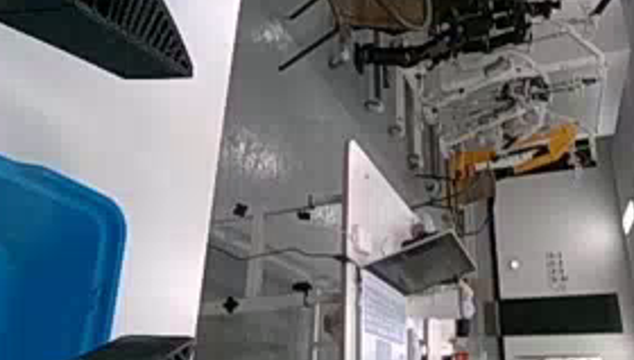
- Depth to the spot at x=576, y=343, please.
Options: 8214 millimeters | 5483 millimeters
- 8214 millimeters
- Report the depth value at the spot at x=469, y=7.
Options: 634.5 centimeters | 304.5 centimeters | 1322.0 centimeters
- 304.5 centimeters
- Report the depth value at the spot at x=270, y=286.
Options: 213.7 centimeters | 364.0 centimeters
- 213.7 centimeters
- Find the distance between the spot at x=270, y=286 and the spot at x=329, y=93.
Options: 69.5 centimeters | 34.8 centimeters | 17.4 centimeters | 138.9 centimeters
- 138.9 centimeters
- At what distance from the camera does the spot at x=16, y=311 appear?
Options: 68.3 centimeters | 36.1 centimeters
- 36.1 centimeters
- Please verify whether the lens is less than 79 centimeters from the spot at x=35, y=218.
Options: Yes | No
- Yes
